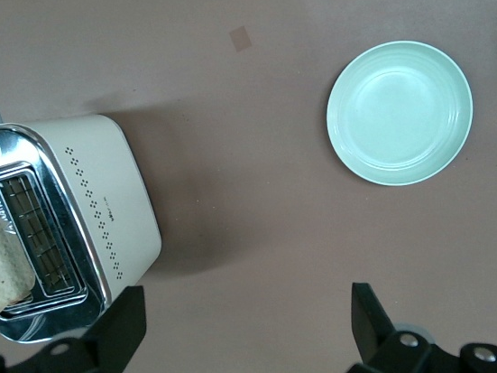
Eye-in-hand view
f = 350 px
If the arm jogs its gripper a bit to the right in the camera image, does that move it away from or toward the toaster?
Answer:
away from
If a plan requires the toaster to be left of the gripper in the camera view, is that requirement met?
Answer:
yes
